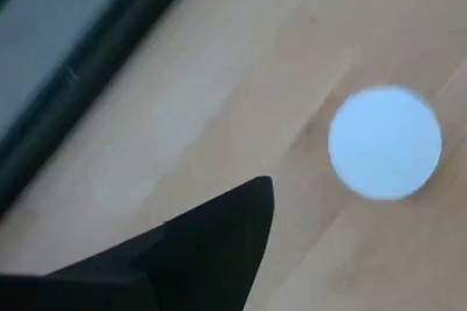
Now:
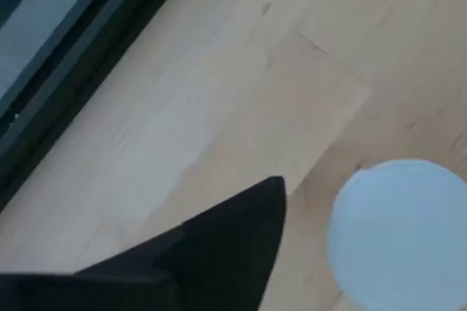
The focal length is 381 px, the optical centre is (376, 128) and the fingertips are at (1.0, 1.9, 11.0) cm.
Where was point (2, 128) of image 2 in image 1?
[63, 85]
